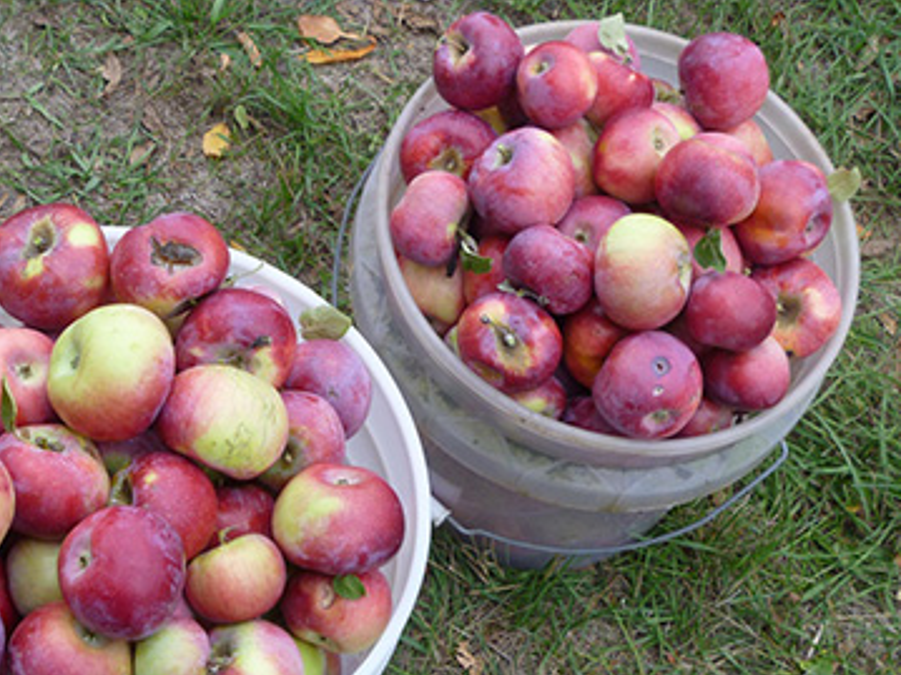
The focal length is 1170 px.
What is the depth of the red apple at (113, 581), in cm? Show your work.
Endpoints: (123, 505), (123, 640)
Physical size ≈ 6.5 cm
Size in pixels = 640 - 505 = 135 px
Depth = focal length · physical size / size in pixels = 1170 · 6.5 / 135 = 56.3 cm
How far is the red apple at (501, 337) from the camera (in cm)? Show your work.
Endpoints: (454, 344), (562, 344)
Physical size ≈ 7.1 cm
Size in pixels = 562 - 454 = 108 px
Depth = focal length · physical size / size in pixels = 1170 · 7.1 / 108 = 76.9 cm
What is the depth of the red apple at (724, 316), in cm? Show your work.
Endpoints: (683, 311), (777, 311)
Physical size ≈ 6.1 cm
Size in pixels = 777 - 683 = 94 px
Depth = focal length · physical size / size in pixels = 1170 · 6.1 / 94 = 75.9 cm
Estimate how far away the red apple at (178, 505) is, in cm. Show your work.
Endpoints: (136, 459), (214, 538)
Physical size ≈ 5.8 cm
Size in pixels = √((214 - 136)² + (538 - 459)²) = 111 px
Depth = focal length · physical size / size in pixels = 1170 · 5.8 / 111 = 61.1 cm
